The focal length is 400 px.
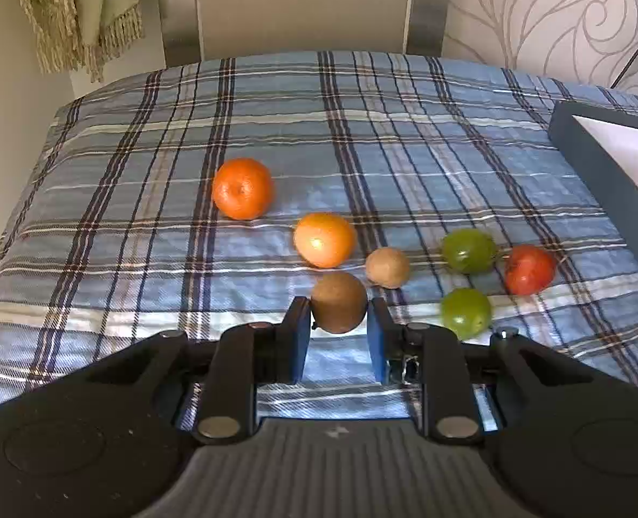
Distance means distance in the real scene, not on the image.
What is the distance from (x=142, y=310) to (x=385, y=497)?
18.8 centimetres

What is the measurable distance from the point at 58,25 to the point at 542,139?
0.52 meters

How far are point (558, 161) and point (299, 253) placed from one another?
0.858ft

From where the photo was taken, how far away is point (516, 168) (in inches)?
12.05

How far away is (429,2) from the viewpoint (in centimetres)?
43.6

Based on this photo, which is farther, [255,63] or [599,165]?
[255,63]

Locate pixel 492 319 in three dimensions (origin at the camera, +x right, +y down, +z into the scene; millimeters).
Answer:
(94, 35, 206)

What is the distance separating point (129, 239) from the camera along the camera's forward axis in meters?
0.24

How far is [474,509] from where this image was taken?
44 millimetres

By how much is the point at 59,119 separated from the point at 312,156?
1.033 feet

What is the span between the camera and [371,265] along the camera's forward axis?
0.21m

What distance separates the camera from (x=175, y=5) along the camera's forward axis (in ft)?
1.38

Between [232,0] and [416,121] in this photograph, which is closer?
[416,121]

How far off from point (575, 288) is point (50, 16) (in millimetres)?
539

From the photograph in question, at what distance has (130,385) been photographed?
7.8 centimetres

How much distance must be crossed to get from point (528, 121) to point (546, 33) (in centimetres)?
30.4

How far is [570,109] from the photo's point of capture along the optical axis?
33.0cm

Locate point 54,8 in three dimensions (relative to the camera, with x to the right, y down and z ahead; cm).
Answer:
(-28.4, -24.9, 29.2)

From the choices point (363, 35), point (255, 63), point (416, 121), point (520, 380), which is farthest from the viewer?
point (363, 35)

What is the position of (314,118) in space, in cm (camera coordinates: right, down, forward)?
(-0.5, -12.5, 34.7)

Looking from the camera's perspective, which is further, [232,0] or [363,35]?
[363,35]

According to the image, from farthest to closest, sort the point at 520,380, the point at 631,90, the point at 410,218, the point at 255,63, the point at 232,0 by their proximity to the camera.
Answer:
the point at 631,90, the point at 232,0, the point at 255,63, the point at 410,218, the point at 520,380

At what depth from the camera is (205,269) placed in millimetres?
227
